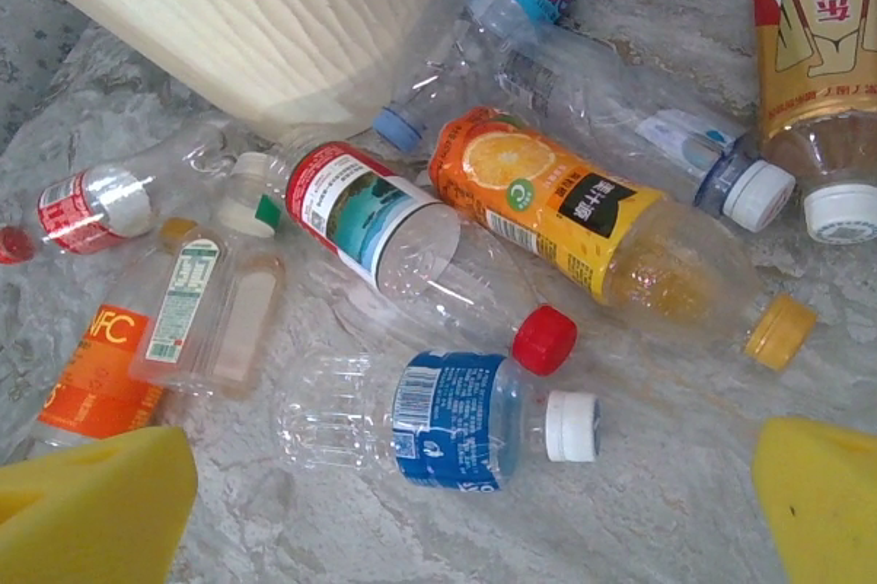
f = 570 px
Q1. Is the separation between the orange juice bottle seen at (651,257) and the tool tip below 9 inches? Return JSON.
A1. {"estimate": true}

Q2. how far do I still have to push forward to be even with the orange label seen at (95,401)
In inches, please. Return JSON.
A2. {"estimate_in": 7.6}

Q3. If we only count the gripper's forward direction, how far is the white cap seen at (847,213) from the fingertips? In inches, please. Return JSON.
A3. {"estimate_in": 6.0}

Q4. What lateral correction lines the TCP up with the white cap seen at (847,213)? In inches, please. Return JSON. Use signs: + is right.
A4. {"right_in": 6.4}

